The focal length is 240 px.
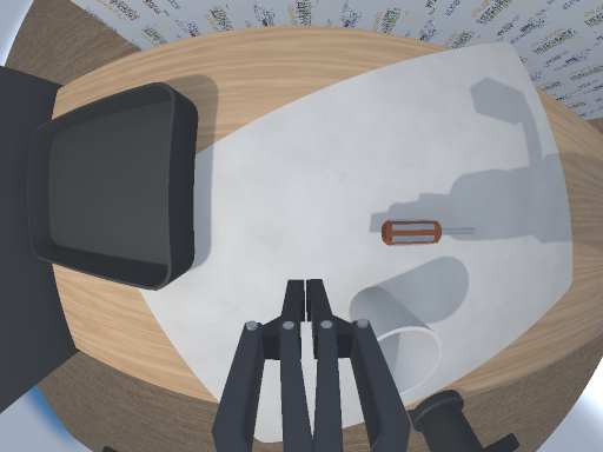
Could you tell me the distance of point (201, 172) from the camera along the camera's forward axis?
22.9cm

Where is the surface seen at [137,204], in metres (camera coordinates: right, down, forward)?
(-0.191, -0.025, 0.235)

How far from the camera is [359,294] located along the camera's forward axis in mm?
231

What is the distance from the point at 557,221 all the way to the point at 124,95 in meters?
0.586

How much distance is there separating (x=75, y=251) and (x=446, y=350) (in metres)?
0.549

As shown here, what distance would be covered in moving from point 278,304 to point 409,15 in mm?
578

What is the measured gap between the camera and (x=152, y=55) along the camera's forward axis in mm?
211

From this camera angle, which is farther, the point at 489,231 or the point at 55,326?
the point at 55,326

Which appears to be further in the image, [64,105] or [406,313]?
[64,105]

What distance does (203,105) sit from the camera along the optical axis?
21.9cm

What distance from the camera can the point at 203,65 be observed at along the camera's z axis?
21.2 centimetres

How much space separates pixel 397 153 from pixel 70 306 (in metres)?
0.560

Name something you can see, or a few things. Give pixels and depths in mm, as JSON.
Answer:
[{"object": "screwdriver", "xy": [416, 232], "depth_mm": 205}, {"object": "tray", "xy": [117, 187], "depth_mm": 233}, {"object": "cup", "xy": [403, 347], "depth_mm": 190}]

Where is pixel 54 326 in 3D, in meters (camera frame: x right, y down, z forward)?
(-0.458, 0.187, 0.247)

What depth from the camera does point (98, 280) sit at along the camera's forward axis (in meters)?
0.258

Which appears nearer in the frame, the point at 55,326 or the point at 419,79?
the point at 419,79

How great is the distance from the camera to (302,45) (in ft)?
0.674

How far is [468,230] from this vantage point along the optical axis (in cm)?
21.0
